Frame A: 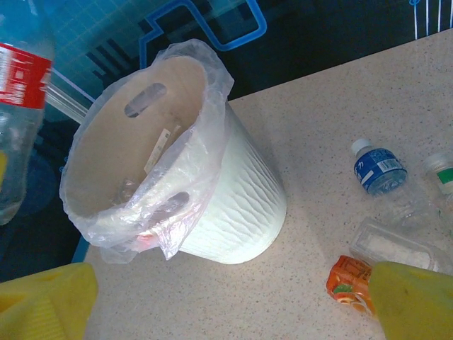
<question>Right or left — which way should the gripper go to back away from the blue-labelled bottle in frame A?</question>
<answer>left</answer>
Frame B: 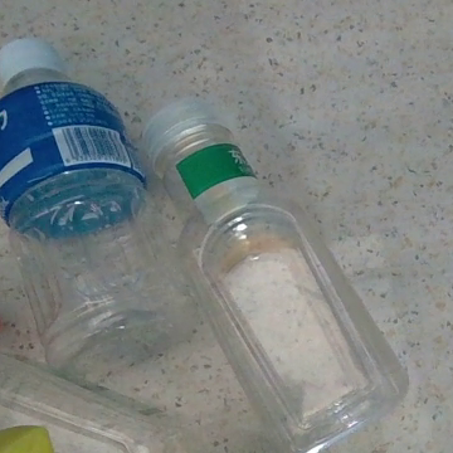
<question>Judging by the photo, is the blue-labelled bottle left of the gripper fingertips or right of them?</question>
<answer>left</answer>
